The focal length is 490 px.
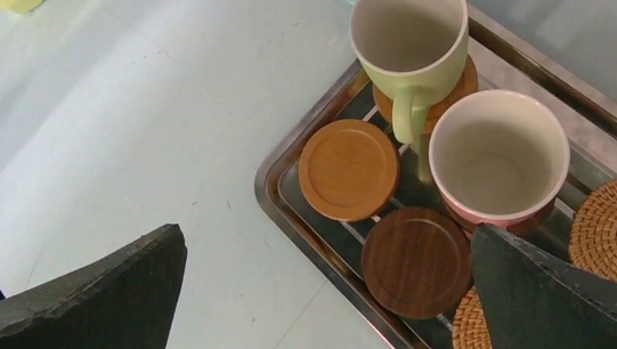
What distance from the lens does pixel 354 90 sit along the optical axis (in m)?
0.45

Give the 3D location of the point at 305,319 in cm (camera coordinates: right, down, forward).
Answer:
(-0.2, 12.5, 42.3)

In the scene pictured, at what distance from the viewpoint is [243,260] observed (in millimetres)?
453

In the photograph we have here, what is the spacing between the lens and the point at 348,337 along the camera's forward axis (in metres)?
0.41

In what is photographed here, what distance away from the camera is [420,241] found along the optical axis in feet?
1.31

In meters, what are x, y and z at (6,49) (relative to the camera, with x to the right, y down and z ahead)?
(-0.372, -0.154, 0.616)

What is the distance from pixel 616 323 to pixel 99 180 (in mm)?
526

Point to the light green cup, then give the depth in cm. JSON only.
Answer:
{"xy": [410, 26], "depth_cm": 37.5}

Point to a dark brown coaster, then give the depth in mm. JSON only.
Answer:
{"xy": [415, 260], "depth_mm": 396}

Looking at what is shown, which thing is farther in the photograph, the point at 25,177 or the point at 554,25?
the point at 25,177

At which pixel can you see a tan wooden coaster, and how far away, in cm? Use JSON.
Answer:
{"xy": [349, 169], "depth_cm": 43.1}

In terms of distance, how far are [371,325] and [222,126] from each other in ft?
0.78

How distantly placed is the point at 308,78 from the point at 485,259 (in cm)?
36.0

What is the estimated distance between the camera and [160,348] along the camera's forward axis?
0.13m

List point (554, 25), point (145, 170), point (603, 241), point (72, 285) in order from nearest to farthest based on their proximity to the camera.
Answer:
1. point (72, 285)
2. point (603, 241)
3. point (554, 25)
4. point (145, 170)

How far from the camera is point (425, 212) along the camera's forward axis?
40.0cm

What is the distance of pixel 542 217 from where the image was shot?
333 millimetres

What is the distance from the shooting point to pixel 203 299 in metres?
0.46

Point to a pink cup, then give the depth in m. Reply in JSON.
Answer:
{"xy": [497, 157], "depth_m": 0.388}

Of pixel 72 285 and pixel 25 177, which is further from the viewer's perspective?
pixel 25 177

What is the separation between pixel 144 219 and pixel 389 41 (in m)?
0.30
